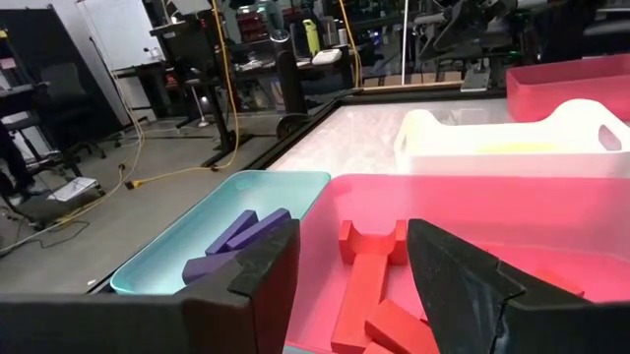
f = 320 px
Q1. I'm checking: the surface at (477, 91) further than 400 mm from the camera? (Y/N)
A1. Y

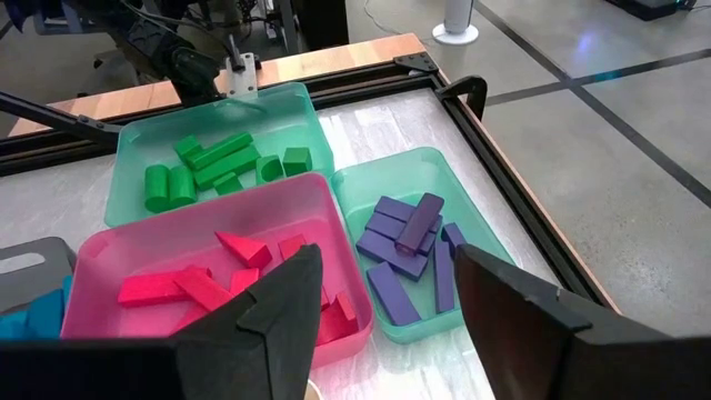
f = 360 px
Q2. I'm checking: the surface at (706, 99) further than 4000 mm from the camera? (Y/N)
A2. N

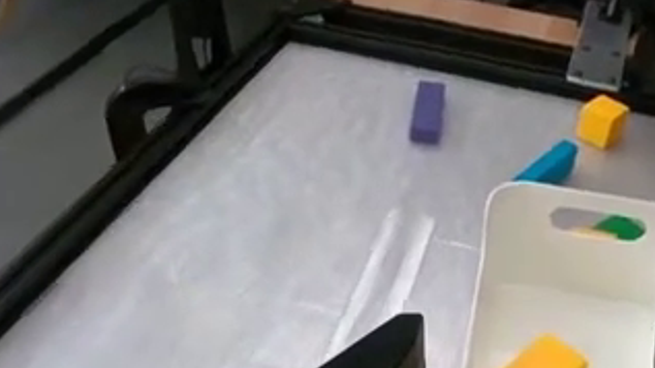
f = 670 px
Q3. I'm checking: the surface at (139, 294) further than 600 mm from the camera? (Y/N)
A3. N

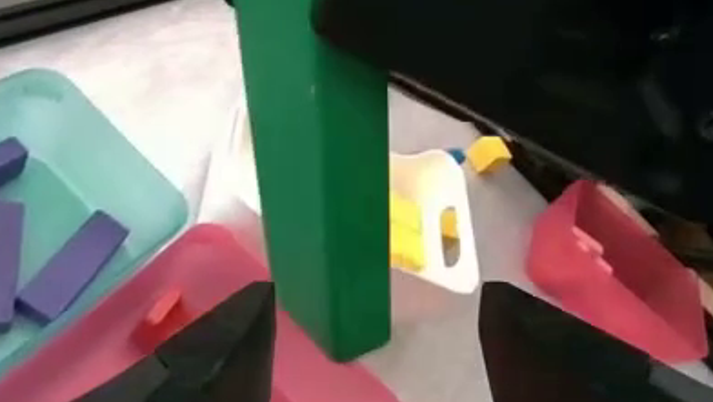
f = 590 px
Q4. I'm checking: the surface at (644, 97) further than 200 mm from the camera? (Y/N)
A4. N

